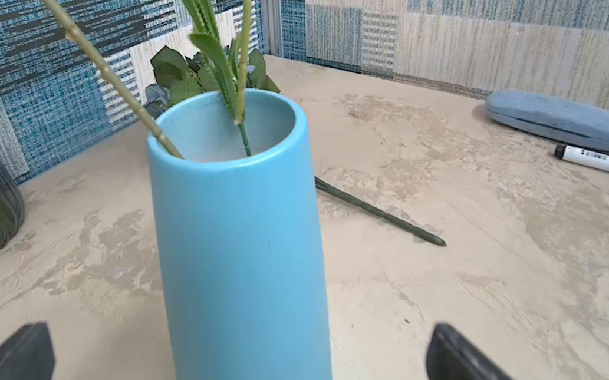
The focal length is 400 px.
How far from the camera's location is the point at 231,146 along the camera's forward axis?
212 mm

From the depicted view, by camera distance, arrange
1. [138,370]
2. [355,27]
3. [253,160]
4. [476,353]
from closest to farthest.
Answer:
[476,353]
[253,160]
[138,370]
[355,27]

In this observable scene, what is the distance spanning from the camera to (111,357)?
12.84 inches

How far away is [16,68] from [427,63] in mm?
673

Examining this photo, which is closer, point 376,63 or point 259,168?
point 259,168

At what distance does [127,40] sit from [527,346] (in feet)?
2.03

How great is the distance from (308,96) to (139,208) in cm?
34.9

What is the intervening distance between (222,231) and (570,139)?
0.53 meters

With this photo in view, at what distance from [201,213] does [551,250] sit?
1.245 ft

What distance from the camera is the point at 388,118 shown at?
620 mm

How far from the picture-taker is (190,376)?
0.21m

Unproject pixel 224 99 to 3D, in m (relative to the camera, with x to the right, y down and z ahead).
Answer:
(-0.042, -0.044, 0.197)

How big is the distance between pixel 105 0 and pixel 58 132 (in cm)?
20.7

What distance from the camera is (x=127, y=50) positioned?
0.60 metres

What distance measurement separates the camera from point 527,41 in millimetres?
635

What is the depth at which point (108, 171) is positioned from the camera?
51.9 cm

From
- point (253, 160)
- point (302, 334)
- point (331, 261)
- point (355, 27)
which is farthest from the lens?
point (355, 27)

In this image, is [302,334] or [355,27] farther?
[355,27]

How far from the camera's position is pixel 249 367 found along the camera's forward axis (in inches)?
7.69

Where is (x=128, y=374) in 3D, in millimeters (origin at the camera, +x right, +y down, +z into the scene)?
(-139, 134, 318)

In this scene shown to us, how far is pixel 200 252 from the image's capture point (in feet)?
0.53

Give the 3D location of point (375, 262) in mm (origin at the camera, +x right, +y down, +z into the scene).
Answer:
(63, 61, 408)
